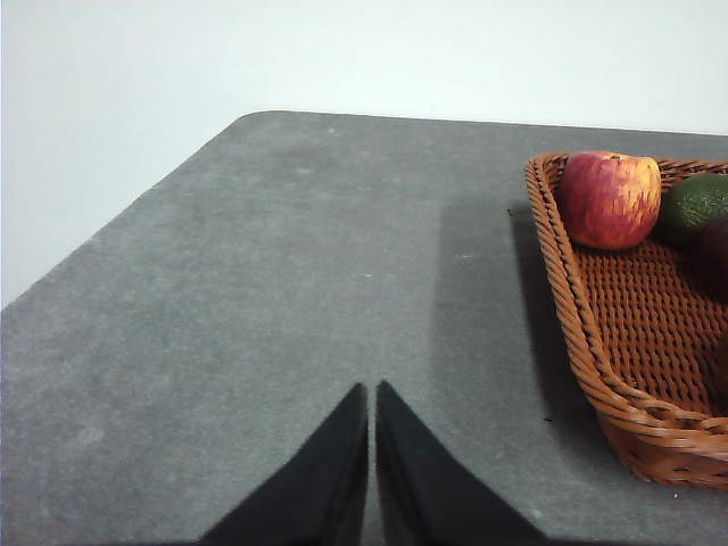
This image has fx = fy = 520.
<question>How far away from the viewer does point (271, 132) sit? Answer in centimeters. Roughly is fine.</question>
<answer>67</answer>
<question>How far away from the viewer does the apple at (609, 199) sit? Answer in centimeters. Roughly is fine.</question>
<answer>36</answer>
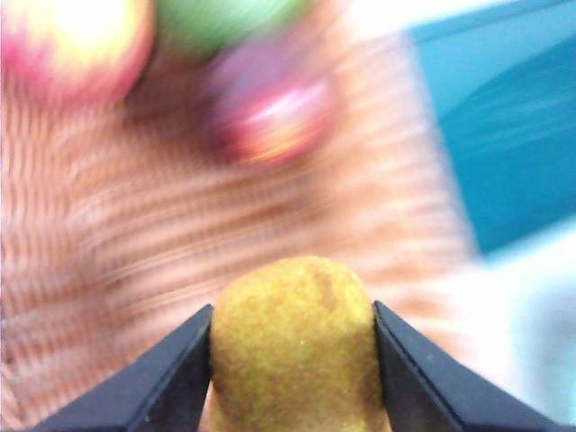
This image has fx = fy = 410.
<question>How far away from the viewer does the golden oval fruit at (292, 346) sit? Answer in centimeters. Roughly is fine.</question>
<answer>10</answer>
<question>How far away from the viewer does point (535, 97) sit? Answer in centimeters. Roughly is fine.</question>
<answer>27</answer>
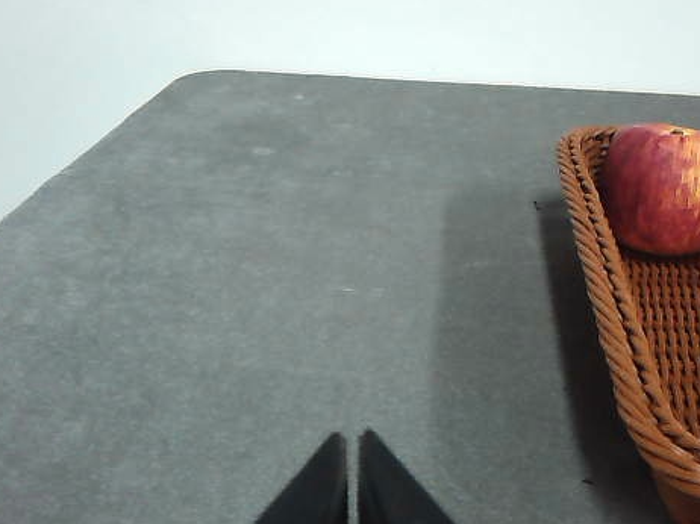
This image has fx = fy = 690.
<question>How far away from the viewer does point (31, 11) sit? Answer in centimeters. Roughly is fine.</question>
<answer>72</answer>
<question>How far away from the viewer does the apple at (673, 190) sit? Answer in centimeters. Roughly is fine.</question>
<answer>36</answer>
